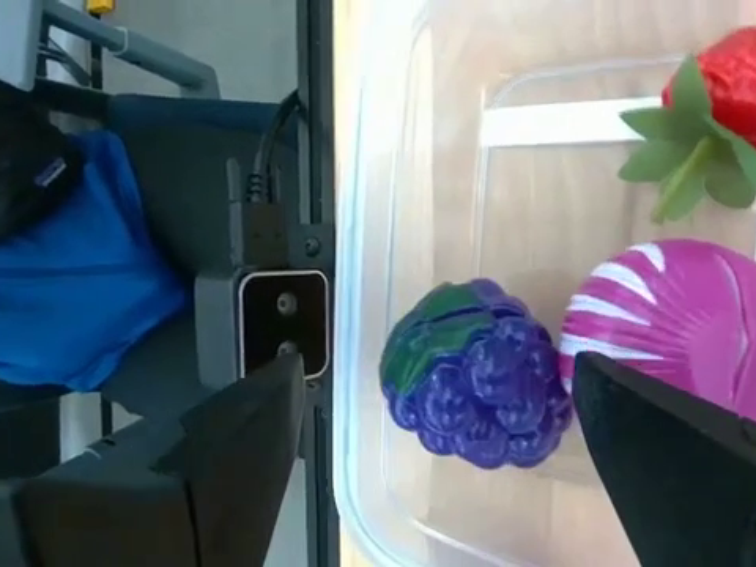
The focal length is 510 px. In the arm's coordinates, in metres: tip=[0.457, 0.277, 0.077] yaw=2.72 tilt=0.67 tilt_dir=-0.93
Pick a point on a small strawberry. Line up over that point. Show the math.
Small strawberry: pixel (744, 95)
Where the gripper would land: (481, 357)
Gap right in the image ≈ 0.053 m
Gap up in the image ≈ 0.061 m
Image right, in the arm's axes = (cos(yaw), sin(yaw)) = (cos(2.72), sin(2.72)) = (-0.912, 0.409)
Image up, in the arm's axes = (-sin(yaw), cos(yaw)) = (-0.409, -0.912)
Move = gap right × image right + gap up × image up = 0.053 × (-0.912, 0.409) + 0.061 × (-0.409, -0.912) = (-0.073, -0.034) m
Target = tip + move = (0.457, 0.277) + (-0.073, -0.034) = (0.384, 0.243) m
Length of the move = √((-0.073)² + (-0.034)²) = 0.081 m
Lined up before the move (within 0.02 m)? 0.081 ≥ 0.02, so no
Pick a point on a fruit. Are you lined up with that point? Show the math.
Fruit: pixel (474, 394)
Where the gripper would land: (481, 357)
Gap right in the image ≈ 0.000 m
Gap up in the image ≈ -0.009 m
Image right, in the arm's axes = (cos(yaw), sin(yaw)) = (cos(2.72), sin(2.72)) = (-0.912, 0.409)
Image up, in the arm's axes = (-sin(yaw), cos(yaw)) = (-0.409, -0.912)
Move = gap right × image right + gap up × image up = 0.000 × (-0.912, 0.409) + (-0.009) × (-0.409, -0.912) = (0.004, 0.008) m
Target = tip + move = (0.457, 0.277) + (0.004, 0.008) = (0.461, 0.285) m
Length of the move = √(0.004² + 0.008²) = 0.009 m
Lined up (within 0.02 m)? 0.009 < 0.02, so yes
